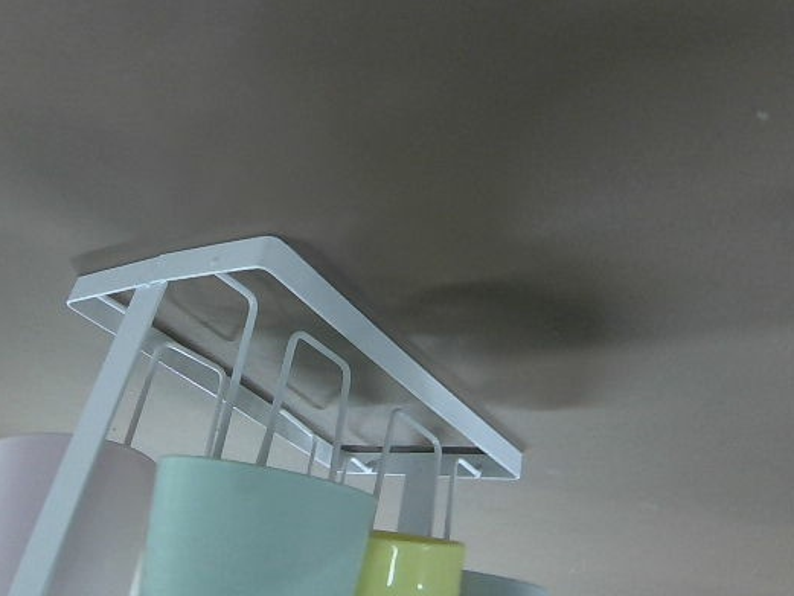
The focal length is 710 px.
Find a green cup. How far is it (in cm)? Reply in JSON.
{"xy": [247, 535], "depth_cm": 20.8}
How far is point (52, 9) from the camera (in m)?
0.195
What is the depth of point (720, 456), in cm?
33.7
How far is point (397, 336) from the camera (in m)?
0.313
